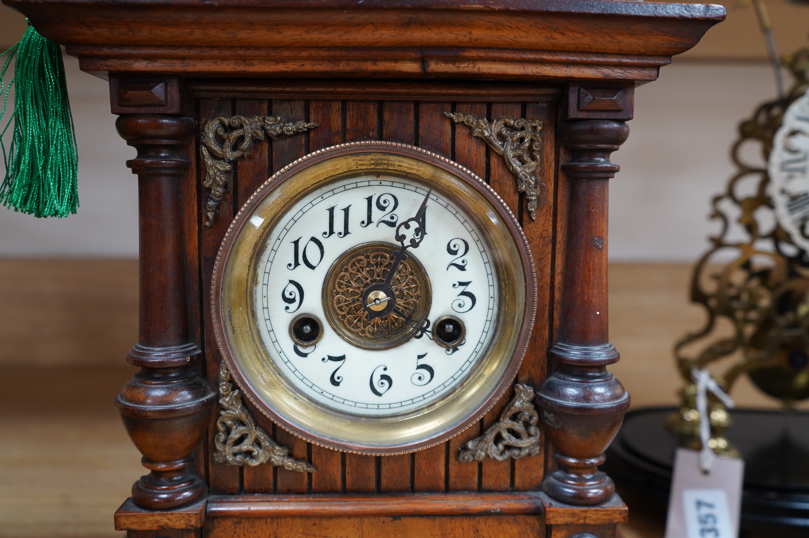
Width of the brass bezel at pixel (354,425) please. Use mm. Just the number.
133

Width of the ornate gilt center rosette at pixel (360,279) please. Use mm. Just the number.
45

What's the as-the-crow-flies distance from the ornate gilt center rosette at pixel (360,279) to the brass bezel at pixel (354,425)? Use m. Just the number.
0.060

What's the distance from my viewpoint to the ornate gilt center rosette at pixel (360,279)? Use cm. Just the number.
35.8

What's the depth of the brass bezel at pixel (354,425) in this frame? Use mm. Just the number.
358

